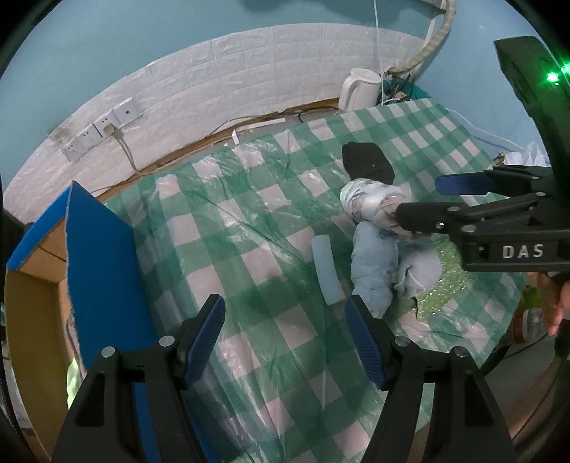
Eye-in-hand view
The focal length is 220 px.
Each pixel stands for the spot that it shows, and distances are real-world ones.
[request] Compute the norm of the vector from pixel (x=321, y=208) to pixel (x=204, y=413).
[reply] Approx. 0.26 metres.
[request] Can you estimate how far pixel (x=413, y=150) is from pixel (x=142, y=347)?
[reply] Approx. 0.45 metres.
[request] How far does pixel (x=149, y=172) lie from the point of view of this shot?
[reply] Approx. 0.74 metres.
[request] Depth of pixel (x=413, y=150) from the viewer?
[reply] Approx. 0.29 metres.
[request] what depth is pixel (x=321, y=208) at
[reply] Approx. 0.25 metres.
